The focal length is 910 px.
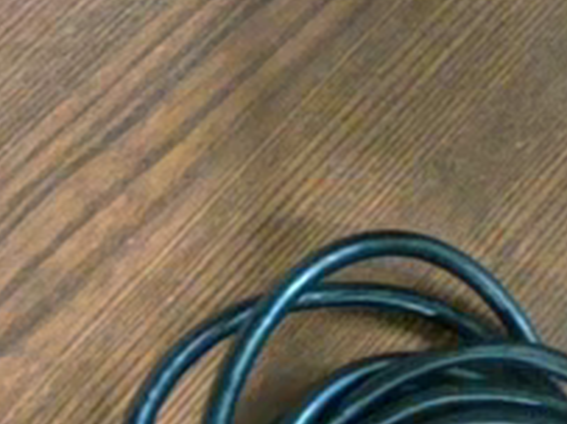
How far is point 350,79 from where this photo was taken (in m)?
0.236

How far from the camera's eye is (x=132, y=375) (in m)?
0.219

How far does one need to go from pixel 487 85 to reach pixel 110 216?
0.097 m

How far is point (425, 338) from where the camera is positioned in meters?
0.210

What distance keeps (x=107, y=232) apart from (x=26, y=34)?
57 millimetres

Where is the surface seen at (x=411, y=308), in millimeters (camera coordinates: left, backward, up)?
(-29, -202, -21)

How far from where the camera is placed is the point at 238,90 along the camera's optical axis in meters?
0.239

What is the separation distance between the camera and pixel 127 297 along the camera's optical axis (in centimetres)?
22.5

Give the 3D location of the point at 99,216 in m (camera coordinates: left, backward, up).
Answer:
(0.042, -0.233, -0.002)

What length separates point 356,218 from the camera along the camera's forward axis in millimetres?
223

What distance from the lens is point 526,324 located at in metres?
0.199

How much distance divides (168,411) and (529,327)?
3.32 inches

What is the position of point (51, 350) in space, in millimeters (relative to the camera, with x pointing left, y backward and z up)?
(51, -224, -32)

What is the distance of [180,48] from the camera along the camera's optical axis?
245 millimetres

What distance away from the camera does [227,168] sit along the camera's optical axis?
0.233m

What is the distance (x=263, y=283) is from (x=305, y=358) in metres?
0.021

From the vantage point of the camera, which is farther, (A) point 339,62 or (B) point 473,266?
(A) point 339,62

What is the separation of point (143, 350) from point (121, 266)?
0.021m

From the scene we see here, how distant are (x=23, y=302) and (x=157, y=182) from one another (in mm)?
41
